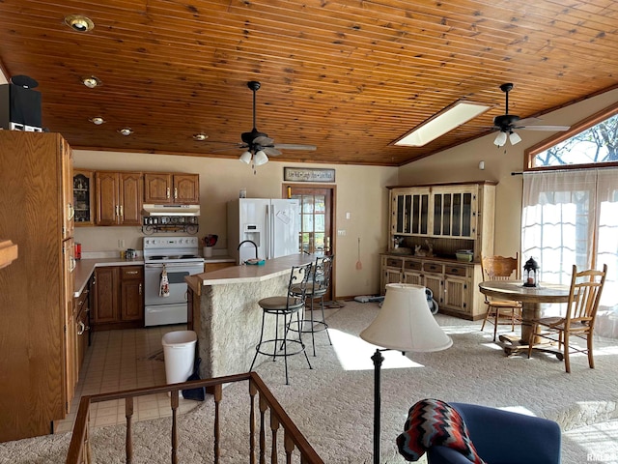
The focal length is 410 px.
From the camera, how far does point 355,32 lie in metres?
3.31

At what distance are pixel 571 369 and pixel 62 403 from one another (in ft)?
14.7

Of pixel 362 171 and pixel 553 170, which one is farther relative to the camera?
pixel 362 171

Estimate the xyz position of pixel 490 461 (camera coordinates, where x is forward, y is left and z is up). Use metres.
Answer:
(2.00, -0.88, -1.11)

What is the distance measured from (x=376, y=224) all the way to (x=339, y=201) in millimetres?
861

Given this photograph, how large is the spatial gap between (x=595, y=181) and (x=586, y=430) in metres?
3.14

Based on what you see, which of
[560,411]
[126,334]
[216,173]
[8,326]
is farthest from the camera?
[216,173]

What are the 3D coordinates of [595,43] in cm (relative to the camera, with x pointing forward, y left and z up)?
(386, -268, 176)

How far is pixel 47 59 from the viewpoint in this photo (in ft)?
11.1

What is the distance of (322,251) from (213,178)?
2.22 metres

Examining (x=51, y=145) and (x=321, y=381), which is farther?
(x=321, y=381)

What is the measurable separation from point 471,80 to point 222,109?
2.71 meters

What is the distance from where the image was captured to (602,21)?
3.49 metres

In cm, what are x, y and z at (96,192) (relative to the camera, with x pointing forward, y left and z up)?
(552, 284, 52)

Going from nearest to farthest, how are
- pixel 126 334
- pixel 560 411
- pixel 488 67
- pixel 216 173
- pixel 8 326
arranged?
pixel 8 326 → pixel 560 411 → pixel 488 67 → pixel 126 334 → pixel 216 173

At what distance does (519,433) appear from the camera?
201 cm

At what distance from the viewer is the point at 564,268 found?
17.7ft

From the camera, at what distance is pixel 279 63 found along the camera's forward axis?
3.72 m

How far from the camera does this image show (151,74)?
12.3ft

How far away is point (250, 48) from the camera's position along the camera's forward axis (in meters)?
3.44

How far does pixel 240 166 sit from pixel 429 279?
3.50 meters

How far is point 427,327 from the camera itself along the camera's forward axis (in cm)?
185

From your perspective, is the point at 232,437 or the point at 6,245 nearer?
the point at 6,245
